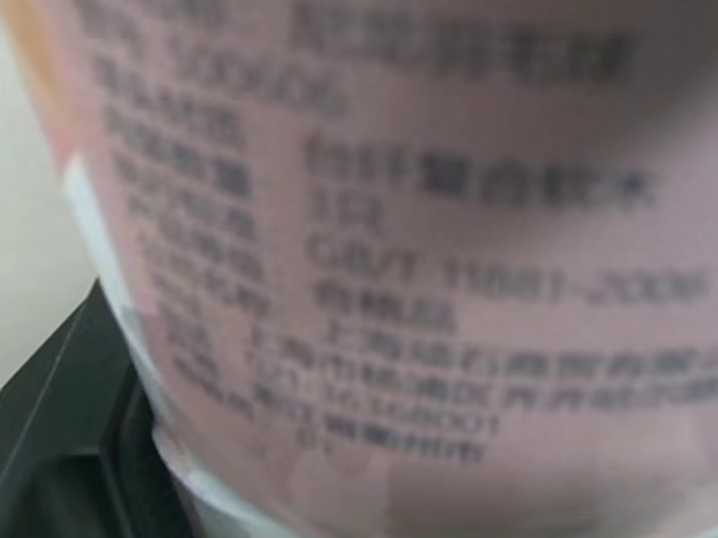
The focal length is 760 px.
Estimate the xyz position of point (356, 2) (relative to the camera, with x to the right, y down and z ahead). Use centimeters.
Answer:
(0.0, -1.4, 3.8)

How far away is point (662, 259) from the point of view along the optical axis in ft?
0.151

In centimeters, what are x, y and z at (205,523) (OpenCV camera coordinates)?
(-1.3, 2.1, 6.6)

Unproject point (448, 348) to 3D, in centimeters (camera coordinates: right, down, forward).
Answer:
(0.6, 0.5, 5.2)

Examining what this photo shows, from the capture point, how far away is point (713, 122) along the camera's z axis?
4.1 centimetres

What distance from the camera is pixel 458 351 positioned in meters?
0.052

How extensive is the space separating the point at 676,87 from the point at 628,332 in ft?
0.057

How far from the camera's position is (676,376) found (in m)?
0.053

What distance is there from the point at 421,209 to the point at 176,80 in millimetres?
16

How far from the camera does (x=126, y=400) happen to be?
63 millimetres

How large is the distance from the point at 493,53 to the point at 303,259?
0.019 metres

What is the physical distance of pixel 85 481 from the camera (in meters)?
0.061

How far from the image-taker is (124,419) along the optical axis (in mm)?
62

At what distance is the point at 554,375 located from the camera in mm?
52

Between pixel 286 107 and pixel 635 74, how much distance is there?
19mm

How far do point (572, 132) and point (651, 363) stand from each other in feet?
0.063

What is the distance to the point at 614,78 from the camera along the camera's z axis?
39 millimetres
